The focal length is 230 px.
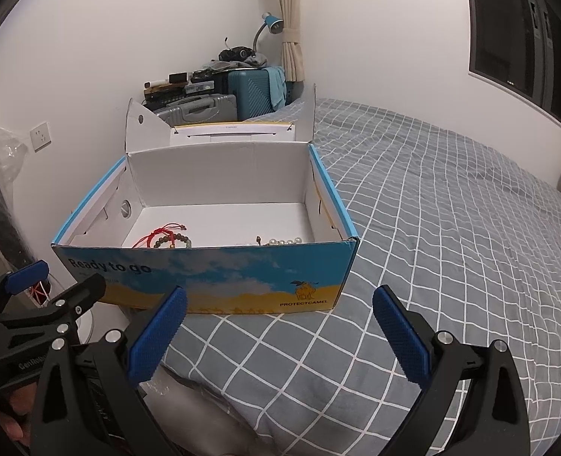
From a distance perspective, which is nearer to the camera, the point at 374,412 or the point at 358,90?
the point at 374,412

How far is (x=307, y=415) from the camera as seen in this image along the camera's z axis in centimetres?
16.8

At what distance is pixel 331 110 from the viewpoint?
105.4 centimetres

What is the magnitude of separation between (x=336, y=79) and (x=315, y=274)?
130.6 cm

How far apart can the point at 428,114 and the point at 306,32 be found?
852mm

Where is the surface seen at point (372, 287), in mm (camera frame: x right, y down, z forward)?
(123, 81, 287)

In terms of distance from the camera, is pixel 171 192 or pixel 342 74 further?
pixel 342 74

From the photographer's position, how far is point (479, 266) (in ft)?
0.979

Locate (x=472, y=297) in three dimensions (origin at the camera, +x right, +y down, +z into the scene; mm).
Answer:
(298, 109, 254)

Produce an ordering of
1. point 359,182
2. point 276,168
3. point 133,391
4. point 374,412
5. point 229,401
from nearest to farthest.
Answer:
point 133,391, point 374,412, point 229,401, point 276,168, point 359,182

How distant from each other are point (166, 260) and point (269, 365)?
0.145m

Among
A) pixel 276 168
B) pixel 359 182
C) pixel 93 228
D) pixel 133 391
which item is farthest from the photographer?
pixel 359 182

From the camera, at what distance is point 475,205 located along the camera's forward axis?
1.621 feet

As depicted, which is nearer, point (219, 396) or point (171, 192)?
point (219, 396)

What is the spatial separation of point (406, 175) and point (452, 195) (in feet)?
0.516

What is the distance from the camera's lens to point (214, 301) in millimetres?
235

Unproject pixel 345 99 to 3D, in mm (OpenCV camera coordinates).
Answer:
(379, -747, 1151)

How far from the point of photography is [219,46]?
953mm

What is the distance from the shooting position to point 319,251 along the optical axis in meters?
0.192

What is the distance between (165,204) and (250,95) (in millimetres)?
845

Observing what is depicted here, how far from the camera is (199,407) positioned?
0.559 m

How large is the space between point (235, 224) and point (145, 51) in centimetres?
99.1

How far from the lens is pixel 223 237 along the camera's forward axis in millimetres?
356
